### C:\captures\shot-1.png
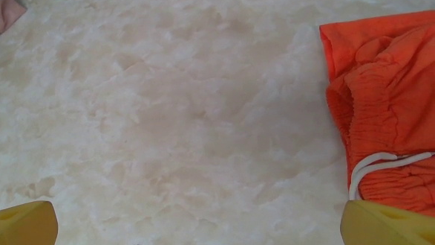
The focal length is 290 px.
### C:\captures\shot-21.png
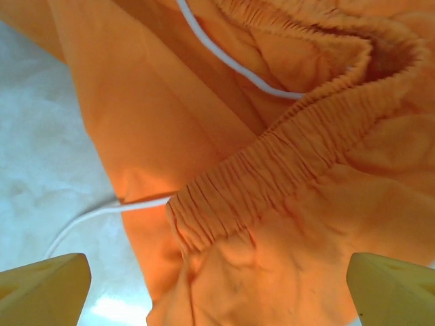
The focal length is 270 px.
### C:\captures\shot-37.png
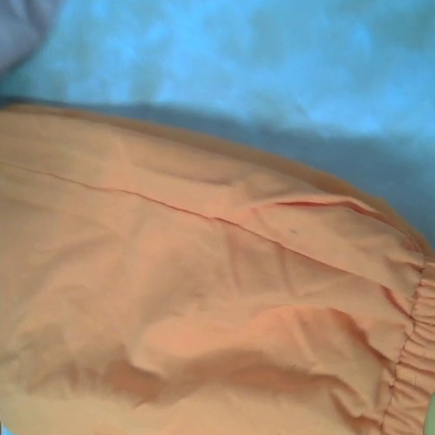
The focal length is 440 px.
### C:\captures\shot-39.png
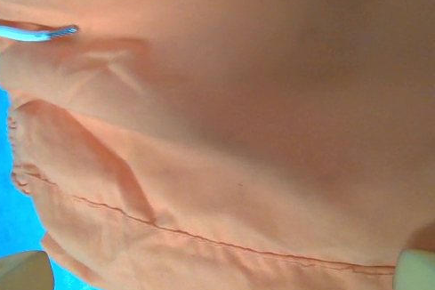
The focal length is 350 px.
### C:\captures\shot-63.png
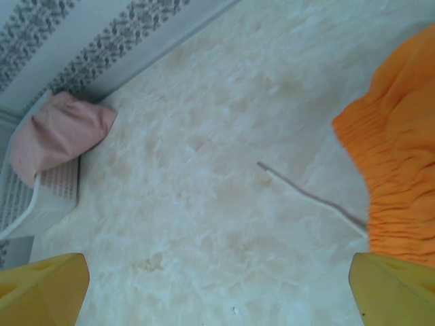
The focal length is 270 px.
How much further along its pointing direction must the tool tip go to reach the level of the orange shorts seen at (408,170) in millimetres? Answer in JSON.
{"estimate_mm": 90}
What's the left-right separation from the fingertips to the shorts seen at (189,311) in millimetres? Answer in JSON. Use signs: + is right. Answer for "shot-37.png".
{"right_mm": -12}
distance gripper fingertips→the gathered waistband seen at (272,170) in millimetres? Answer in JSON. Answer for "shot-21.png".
{"estimate_mm": 77}
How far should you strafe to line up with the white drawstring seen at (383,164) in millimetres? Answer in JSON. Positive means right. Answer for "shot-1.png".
{"right_mm": 142}
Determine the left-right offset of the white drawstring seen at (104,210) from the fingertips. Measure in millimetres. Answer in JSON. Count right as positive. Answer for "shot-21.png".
{"right_mm": -88}
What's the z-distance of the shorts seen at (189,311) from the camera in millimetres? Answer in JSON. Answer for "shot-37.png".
{"estimate_mm": 263}
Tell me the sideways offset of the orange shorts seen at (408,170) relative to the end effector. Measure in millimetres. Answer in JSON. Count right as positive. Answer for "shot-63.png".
{"right_mm": 128}
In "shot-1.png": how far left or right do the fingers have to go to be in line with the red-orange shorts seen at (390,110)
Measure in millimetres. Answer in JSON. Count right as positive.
{"right_mm": 158}
